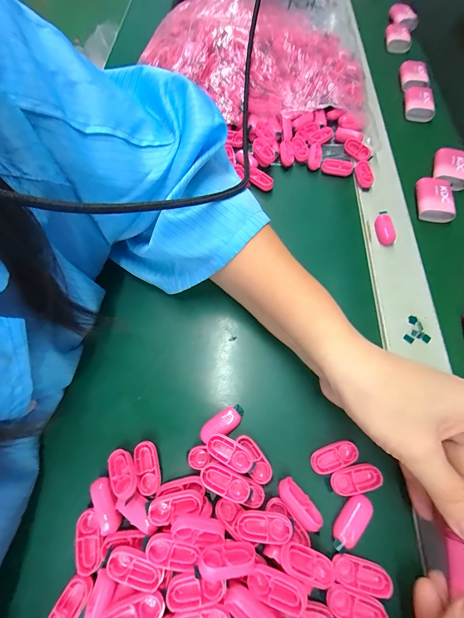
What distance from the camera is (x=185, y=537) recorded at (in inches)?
6.58

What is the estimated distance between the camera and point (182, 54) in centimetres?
31.8

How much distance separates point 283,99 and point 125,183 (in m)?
0.227

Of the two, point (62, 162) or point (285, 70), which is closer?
point (62, 162)

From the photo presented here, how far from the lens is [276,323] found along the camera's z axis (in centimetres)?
19.7

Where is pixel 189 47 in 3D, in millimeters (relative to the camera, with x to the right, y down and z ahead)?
(-49, -300, 313)

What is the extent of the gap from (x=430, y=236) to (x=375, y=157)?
0.112 meters

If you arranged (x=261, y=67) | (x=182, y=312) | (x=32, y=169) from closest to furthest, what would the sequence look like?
(x=32, y=169), (x=182, y=312), (x=261, y=67)

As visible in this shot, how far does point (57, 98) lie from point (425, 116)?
17.12 inches

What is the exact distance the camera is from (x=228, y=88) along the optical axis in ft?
1.053

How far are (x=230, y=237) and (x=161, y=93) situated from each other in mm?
114

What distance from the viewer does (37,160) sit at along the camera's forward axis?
0.152 meters

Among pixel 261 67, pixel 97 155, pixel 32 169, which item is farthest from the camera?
pixel 261 67

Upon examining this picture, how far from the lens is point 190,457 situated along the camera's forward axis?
0.650 ft

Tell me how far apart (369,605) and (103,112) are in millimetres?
343

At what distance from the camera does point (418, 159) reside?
53.9 cm

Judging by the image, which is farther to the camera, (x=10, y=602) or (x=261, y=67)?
(x=261, y=67)

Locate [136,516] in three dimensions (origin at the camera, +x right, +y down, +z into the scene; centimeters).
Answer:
(-6.3, 13.7, 18.0)

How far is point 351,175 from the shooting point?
1.012ft

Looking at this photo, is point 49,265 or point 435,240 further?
point 435,240

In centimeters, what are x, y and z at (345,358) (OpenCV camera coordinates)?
(6.7, 2.9, 16.2)

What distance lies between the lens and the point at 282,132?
32.1cm

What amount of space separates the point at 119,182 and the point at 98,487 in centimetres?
20.8
